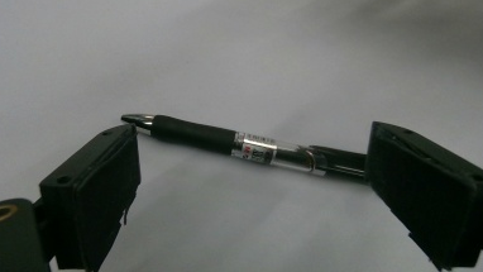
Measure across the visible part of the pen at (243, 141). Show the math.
True size ≈ 1.1 cm
Endpoints: (240, 157), (245, 133)
Size in the image = √((245 - 240)² + (157 - 133)²) = 25 px
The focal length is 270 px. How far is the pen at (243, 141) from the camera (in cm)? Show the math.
Distance from the camera = focal length · true size / size in the image = 270 · 1.1 / 25 = 11.9 cm
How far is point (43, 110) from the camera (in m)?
0.134
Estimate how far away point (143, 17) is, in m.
0.169
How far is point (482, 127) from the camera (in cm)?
14.9
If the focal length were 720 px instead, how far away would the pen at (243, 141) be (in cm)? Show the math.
Distance from the camera = focal length · true size / size in the image = 720 · 1.1 / 25 = 31.7 cm
